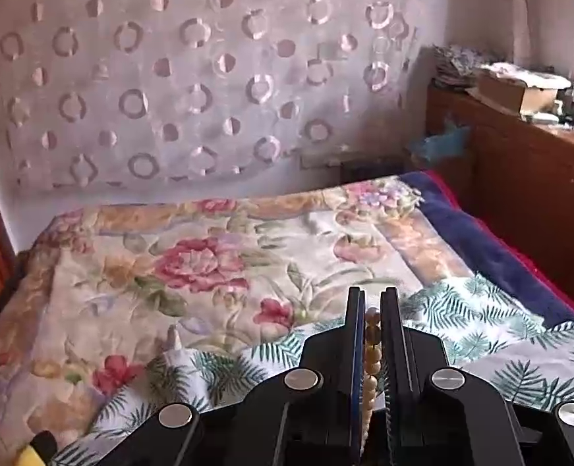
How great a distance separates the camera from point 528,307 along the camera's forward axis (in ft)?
2.813

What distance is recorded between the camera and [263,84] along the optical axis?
191.3cm

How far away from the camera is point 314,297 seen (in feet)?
3.228

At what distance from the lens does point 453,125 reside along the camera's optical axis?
6.286ft

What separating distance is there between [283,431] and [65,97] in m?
2.082

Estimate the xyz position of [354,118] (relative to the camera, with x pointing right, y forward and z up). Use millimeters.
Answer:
(348, 2077, 608)

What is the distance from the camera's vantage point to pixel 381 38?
1.879 meters

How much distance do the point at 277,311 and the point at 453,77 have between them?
1.679 m

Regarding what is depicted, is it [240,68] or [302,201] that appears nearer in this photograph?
[302,201]

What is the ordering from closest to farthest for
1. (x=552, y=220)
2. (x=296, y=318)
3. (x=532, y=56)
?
(x=296, y=318)
(x=552, y=220)
(x=532, y=56)

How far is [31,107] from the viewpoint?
1672 millimetres

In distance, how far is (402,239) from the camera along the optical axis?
1182 mm

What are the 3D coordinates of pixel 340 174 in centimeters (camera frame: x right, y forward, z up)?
(29.4, 221.8, 32.3)

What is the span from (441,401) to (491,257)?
1123 mm

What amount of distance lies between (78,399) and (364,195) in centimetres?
112.8

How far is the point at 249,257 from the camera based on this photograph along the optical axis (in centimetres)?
115.0

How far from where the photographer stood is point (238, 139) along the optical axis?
2.027 metres

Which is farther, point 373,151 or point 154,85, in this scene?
point 373,151

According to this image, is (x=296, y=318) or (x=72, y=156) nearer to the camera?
(x=296, y=318)

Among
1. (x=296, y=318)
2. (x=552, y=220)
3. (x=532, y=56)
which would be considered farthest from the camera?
(x=532, y=56)

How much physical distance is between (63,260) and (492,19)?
2.280 metres

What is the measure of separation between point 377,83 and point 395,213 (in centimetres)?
100.4

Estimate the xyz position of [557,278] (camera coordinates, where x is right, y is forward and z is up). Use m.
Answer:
(1.098, 1.393, -0.213)
